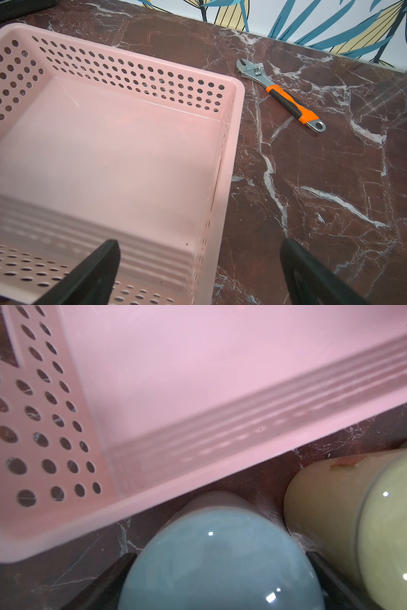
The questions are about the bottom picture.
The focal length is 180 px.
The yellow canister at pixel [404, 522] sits 8.0 centimeters from the gripper's fingertips.
